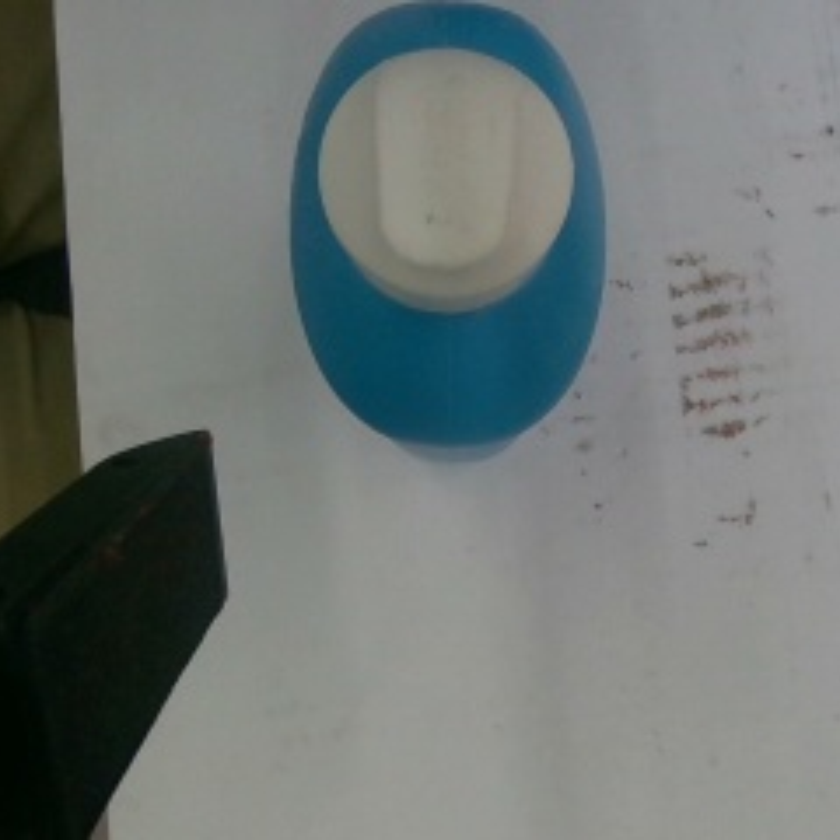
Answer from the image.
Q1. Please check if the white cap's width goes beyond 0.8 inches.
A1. yes

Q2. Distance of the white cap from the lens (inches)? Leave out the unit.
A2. 3.6

